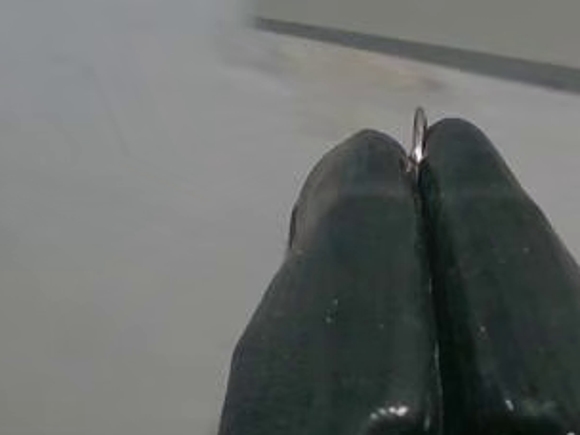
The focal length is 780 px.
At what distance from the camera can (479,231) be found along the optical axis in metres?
0.072

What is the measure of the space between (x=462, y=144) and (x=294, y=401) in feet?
0.132

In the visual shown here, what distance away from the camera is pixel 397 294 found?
0.065 metres

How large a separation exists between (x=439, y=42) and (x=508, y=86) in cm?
3.5

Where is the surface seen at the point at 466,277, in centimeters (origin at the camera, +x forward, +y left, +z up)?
(6.8, -1.6, -0.5)

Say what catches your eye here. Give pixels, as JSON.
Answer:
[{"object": "key ring", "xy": [418, 126]}]

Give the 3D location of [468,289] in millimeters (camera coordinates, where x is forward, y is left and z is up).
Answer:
(67, -15, -6)

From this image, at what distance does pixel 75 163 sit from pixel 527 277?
408mm

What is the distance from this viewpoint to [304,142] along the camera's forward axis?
37.8 centimetres

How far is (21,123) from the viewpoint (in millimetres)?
452

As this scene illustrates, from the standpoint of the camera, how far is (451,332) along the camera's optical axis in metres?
0.066

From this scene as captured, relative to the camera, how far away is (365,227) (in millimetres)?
72

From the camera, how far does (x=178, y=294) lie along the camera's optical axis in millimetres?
455

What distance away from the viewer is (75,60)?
0.417 meters

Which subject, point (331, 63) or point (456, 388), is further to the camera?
point (331, 63)

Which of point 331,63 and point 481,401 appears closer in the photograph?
point 481,401
